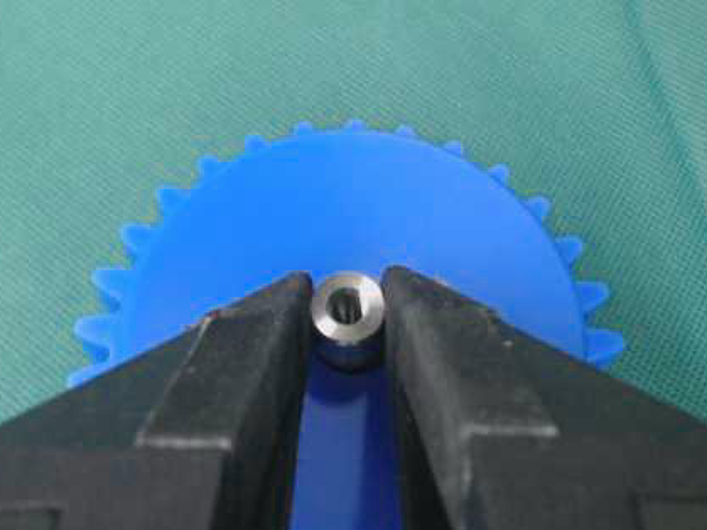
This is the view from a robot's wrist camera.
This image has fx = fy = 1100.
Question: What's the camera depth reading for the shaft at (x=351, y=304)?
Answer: 16.5 cm

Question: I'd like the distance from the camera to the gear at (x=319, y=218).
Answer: 17.5 cm

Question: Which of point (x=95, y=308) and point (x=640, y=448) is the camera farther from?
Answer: Point (x=95, y=308)

